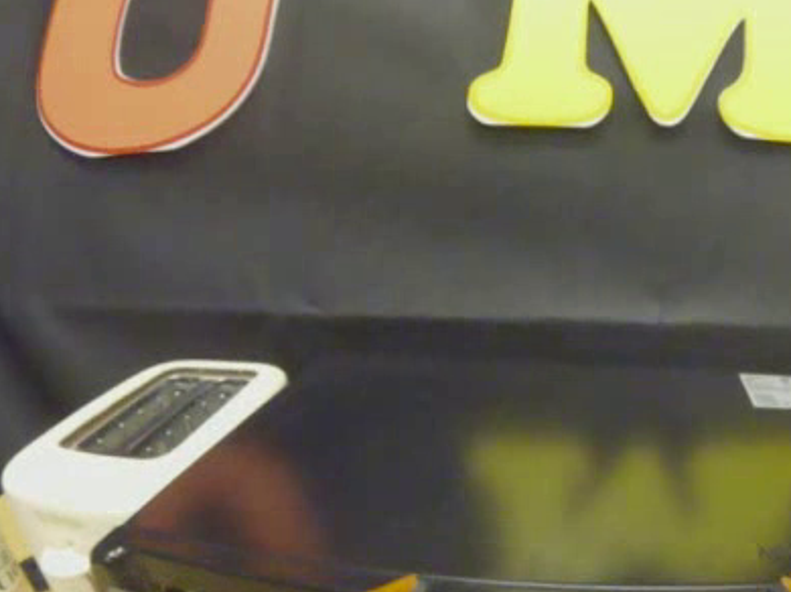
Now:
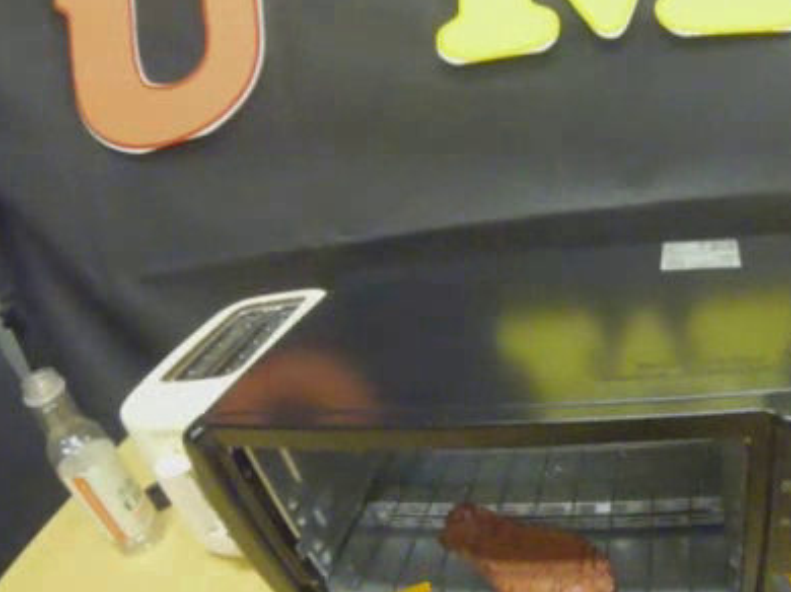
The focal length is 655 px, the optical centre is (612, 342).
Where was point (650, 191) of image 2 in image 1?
[677, 310]
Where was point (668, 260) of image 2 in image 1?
[756, 395]
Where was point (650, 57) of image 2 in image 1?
[701, 154]
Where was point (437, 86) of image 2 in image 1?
[455, 143]
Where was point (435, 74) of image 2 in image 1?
[457, 129]
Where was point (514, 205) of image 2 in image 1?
[516, 301]
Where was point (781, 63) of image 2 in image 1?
out of view
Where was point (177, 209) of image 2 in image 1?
[117, 233]
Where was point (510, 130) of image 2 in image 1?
[529, 212]
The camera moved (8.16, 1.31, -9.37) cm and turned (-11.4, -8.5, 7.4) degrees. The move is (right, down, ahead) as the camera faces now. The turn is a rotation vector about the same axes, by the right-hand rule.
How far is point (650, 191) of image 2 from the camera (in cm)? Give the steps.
In image 1: (677, 310)
Lens distortion: too large to triangulate
Depth ~ 59.8 cm
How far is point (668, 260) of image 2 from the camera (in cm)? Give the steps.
In image 1: (756, 395)
Lens distortion: too large to triangulate
Depth ~ 40.9 cm
